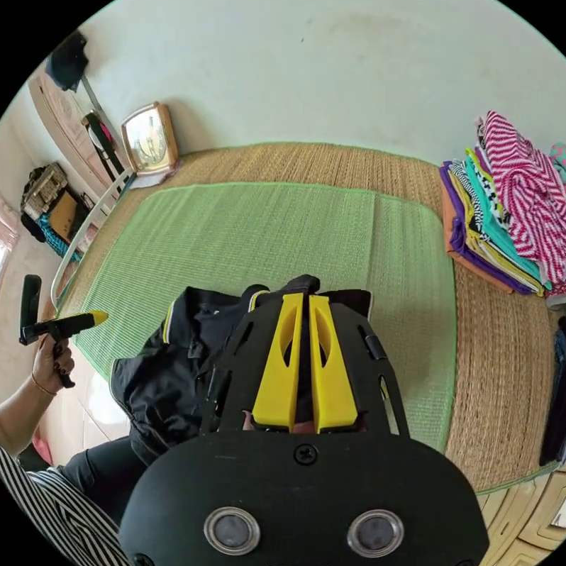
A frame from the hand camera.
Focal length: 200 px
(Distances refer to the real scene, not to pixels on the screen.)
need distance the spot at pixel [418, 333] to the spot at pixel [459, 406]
23.8 cm.

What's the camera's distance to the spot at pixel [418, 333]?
43.3 cm.

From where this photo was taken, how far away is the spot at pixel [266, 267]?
61.3 cm.

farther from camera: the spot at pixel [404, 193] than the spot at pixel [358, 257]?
Yes.

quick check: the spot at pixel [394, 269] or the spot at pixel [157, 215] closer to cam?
The spot at pixel [394, 269].

